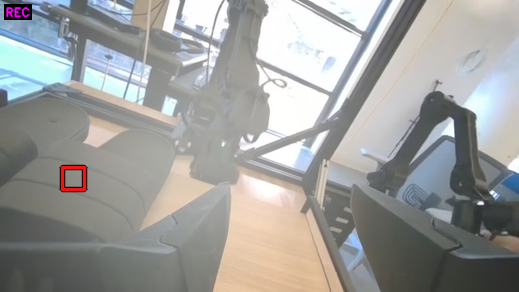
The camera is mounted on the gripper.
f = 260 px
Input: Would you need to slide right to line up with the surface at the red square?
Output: No.
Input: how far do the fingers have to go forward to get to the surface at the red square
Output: About 8 centimeters.
